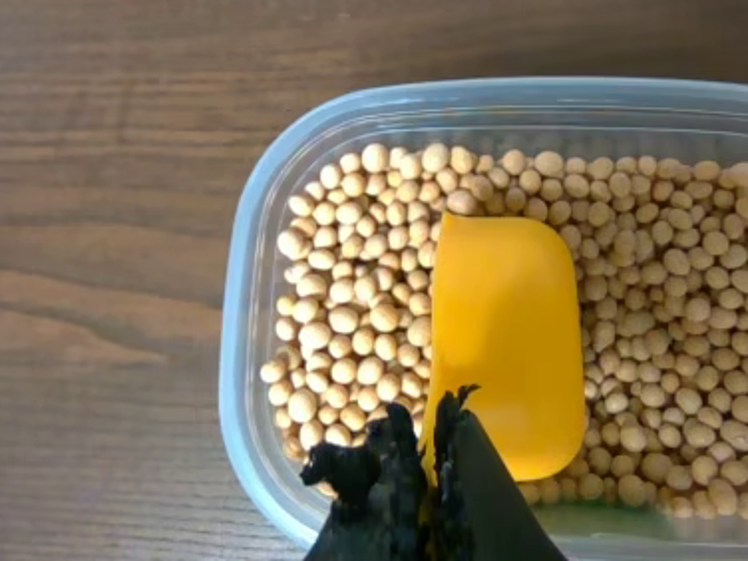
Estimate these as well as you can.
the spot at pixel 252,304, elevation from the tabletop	2.7 in
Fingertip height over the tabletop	5.0 in
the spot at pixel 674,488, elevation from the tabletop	1.8 in
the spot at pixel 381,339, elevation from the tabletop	2.3 in
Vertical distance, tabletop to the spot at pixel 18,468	0.0 in
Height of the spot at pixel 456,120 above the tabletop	2.6 in
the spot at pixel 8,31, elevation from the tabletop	0.0 in
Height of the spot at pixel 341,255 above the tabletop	2.3 in
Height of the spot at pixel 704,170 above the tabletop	2.0 in
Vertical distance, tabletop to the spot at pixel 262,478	2.9 in
